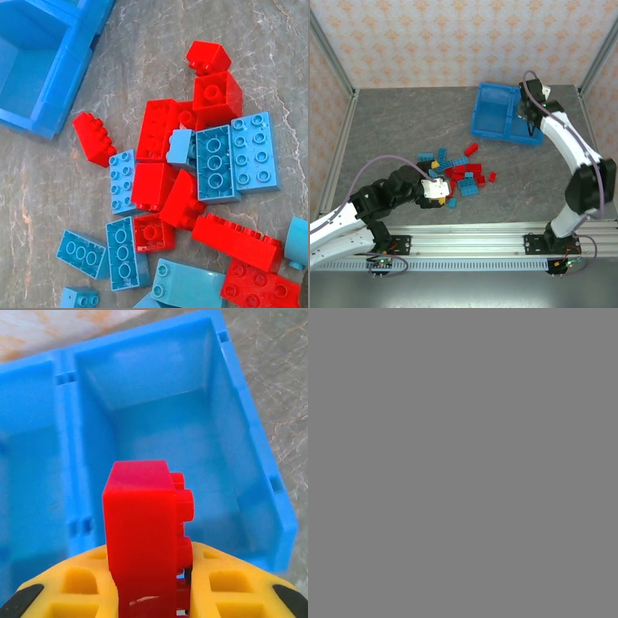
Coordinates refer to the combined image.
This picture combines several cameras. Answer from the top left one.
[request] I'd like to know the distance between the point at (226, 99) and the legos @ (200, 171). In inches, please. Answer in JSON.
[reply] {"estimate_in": 2.6}
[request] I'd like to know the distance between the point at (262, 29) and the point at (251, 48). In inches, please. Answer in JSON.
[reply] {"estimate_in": 0.8}
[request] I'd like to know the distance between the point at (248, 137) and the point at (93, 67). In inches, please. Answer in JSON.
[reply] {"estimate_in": 10.2}
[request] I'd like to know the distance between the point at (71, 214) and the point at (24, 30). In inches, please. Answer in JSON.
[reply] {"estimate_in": 11.3}
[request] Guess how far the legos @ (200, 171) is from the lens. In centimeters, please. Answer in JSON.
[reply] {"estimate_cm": 28.1}
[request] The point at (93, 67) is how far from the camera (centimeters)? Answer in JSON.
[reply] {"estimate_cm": 44.2}
